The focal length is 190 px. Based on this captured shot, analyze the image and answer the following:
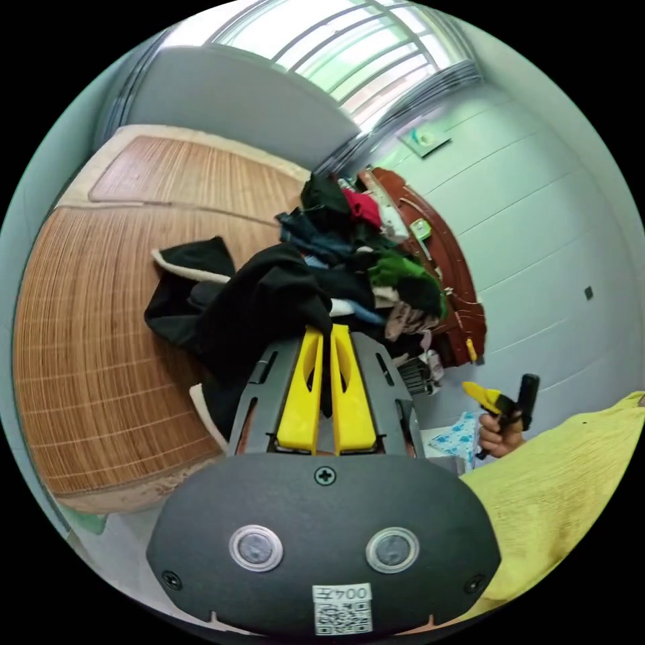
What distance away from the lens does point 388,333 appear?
0.902 m

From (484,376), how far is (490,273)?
112.3 centimetres

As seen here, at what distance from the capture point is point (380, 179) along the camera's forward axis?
2.148m

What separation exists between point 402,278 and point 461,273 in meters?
1.458

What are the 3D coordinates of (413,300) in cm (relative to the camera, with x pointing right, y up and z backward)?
(44.4, 14.2, -89.1)

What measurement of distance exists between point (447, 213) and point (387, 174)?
1060mm

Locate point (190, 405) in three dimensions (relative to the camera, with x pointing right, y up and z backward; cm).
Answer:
(-37.3, -21.1, -41.8)

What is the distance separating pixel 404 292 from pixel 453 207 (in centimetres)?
186.0

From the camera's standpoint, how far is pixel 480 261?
1.598m

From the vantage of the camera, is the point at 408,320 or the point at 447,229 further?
the point at 447,229

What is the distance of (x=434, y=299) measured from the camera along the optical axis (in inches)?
36.87

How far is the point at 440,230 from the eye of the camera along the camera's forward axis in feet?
5.780

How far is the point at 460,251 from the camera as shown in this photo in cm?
169.4

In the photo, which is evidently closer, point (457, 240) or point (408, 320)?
point (408, 320)

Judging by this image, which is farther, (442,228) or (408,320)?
(442,228)

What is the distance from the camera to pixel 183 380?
0.427 m

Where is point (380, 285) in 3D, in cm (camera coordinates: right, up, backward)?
(25.8, 20.4, -85.3)

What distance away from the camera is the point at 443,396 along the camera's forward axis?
1.956m

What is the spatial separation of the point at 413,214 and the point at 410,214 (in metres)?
0.044

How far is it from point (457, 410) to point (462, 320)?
3.521ft

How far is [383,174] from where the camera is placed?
2.105 metres
